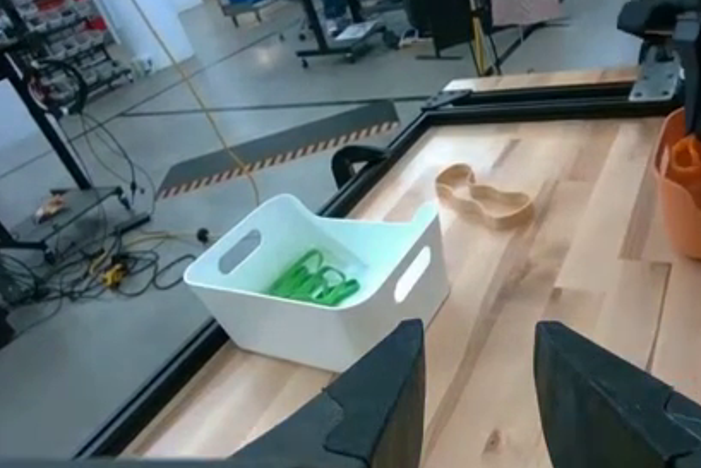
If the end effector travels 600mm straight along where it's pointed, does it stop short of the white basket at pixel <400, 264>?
no
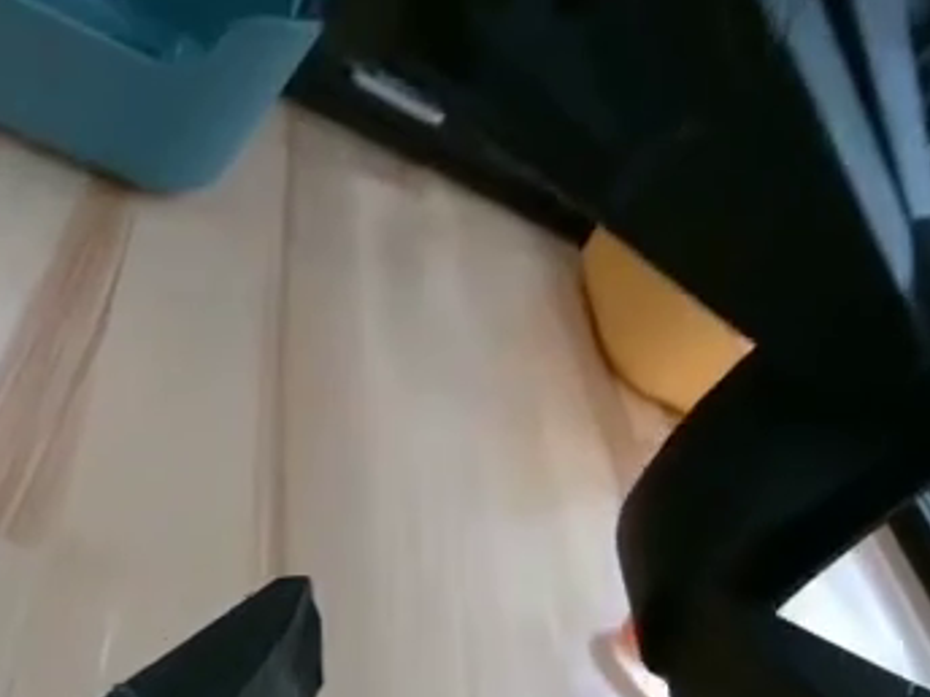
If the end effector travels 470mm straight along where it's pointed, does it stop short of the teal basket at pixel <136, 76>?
no
